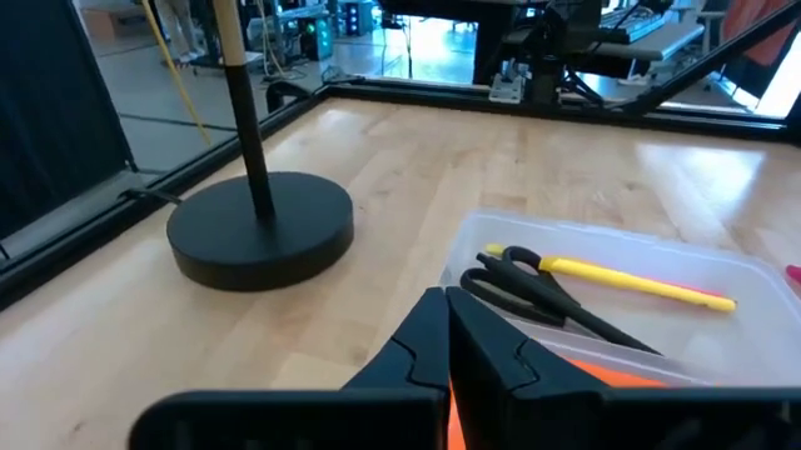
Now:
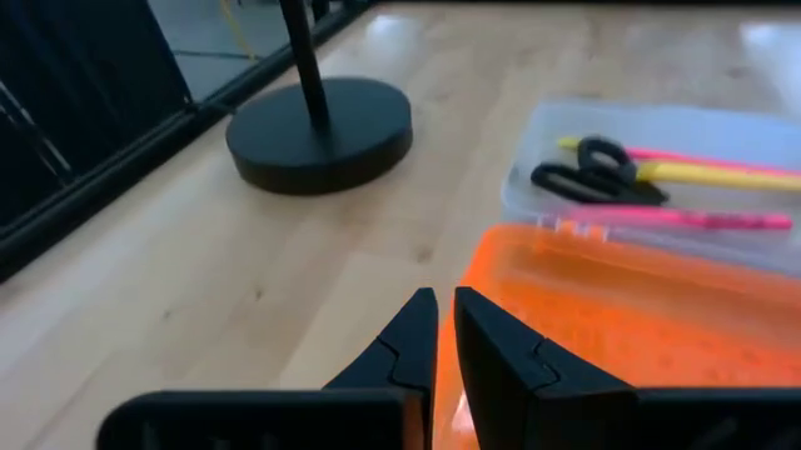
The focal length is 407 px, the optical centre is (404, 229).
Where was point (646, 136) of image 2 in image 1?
[560, 245]
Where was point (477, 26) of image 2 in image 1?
[419, 126]
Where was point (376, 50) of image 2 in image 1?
[326, 142]
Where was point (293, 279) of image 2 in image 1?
[225, 384]
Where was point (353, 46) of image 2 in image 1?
[303, 138]
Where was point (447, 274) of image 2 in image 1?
hidden
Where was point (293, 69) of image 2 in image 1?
[240, 159]
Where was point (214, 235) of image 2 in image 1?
[144, 333]
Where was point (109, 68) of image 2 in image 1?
[45, 125]
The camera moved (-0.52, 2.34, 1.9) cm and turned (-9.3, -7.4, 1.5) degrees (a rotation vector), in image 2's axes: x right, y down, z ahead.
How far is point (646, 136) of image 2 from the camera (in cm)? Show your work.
Same point in image 1: (560, 245)
Lens distortion: small
Corrected for the turn = (560, 245) rotated by (9.3, 7.4, -1.5) degrees = (625, 172)
Parallax in y = 172 - 136 = 36 px
Pixels from centre = 172 - 229 = -57 px
Depth = (focal length * move down - pixels from centre * move ahead) / parallax = (407 * 2.34 - (-57) * 1.9) / 36 = (952.38 - (-108.3)) / 36 = 1060.68 / 36 = 29.5 cm
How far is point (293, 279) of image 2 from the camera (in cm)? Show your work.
Same point in image 1: (225, 384)
Lens distortion: small
Corrected for the turn = (225, 384) rotated by (9.3, 7.4, -1.5) degrees = (294, 311)
Parallax in y = 311 - 279 = 32 px
Pixels from centre = 311 - 229 = 82 px
Depth = (focal length * move down - pixels from centre * move ahead) / parallax = (407 * 2.34 - 82 * 1.9) / 32 = (952.38 - 155.8) / 32 = 796.58 / 32 = 24.9 cm
